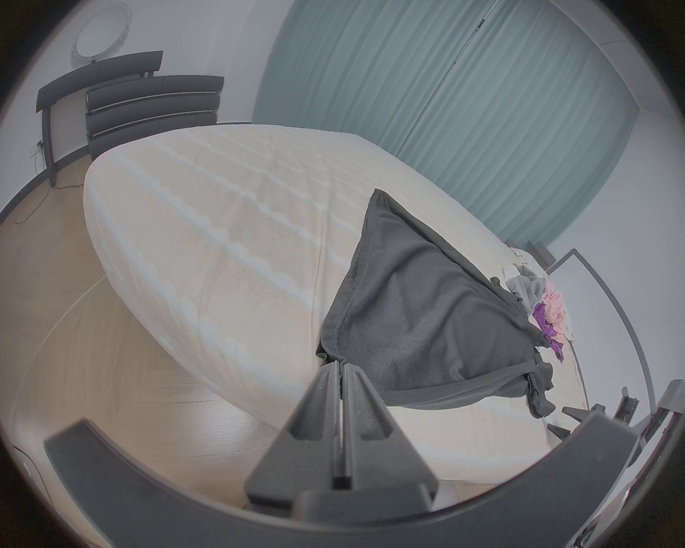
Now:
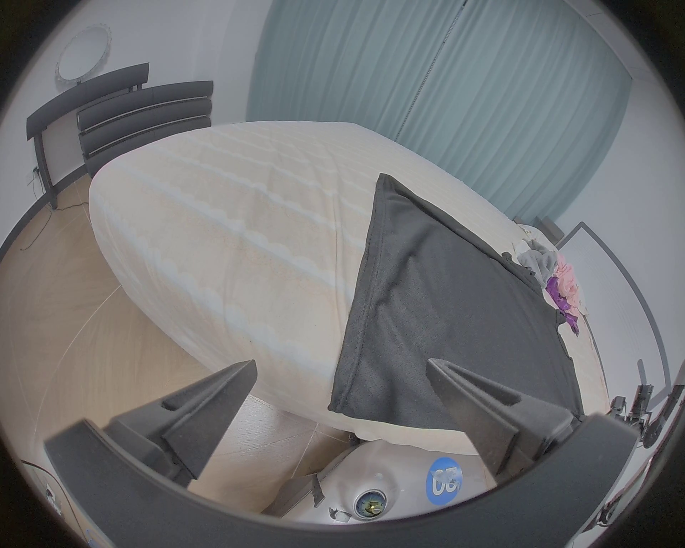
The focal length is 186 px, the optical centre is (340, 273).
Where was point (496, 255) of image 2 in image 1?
[484, 280]
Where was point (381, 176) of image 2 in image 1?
[376, 191]
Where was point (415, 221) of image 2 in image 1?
[406, 239]
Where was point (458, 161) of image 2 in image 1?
[456, 180]
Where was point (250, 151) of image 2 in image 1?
[247, 156]
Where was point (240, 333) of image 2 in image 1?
[213, 346]
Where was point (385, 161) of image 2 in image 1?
[382, 176]
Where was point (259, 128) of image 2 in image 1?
[261, 132]
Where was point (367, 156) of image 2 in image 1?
[365, 170]
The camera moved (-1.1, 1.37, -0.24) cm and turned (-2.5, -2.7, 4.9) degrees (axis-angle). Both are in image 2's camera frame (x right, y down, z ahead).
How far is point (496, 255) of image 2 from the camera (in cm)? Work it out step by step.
Match in image 1: (484, 280)
Lens distortion: too large to triangulate
Estimated depth ≈ 35.7 cm
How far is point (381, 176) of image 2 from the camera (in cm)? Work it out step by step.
Match in image 1: (376, 191)
Lens distortion: too large to triangulate
Estimated depth ≈ 36.8 cm
